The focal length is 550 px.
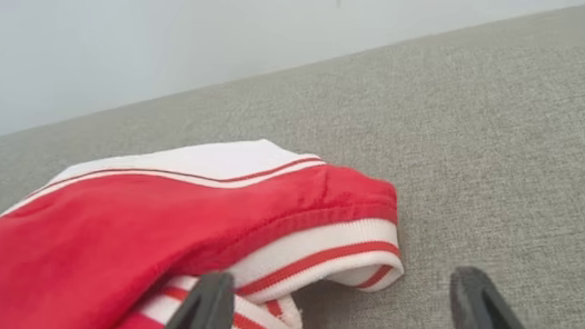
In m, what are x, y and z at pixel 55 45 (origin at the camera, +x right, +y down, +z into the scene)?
(-0.240, -0.120, 0.604)

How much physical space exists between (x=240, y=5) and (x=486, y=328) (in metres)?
0.50

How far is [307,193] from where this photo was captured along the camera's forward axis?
0.17 meters

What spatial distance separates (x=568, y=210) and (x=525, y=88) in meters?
0.10

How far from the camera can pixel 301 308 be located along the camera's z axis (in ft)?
0.62

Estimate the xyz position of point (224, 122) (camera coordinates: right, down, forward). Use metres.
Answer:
(-0.040, -0.024, 0.340)

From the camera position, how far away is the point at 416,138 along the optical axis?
10.04 inches

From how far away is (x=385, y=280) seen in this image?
182 millimetres

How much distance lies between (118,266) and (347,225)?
0.221ft

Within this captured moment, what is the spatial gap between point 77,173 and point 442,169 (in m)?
0.14

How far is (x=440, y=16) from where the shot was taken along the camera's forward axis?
51.9cm

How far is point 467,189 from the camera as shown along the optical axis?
8.39 inches

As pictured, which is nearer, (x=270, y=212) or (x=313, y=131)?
(x=270, y=212)

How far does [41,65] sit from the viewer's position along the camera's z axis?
619 millimetres

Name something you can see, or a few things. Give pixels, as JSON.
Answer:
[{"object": "white hem band", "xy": [329, 239]}]

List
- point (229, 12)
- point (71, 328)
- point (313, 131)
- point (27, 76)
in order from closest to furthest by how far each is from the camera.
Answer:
point (71, 328), point (313, 131), point (229, 12), point (27, 76)

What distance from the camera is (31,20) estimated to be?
594mm

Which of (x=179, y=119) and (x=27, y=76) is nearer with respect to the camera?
(x=179, y=119)
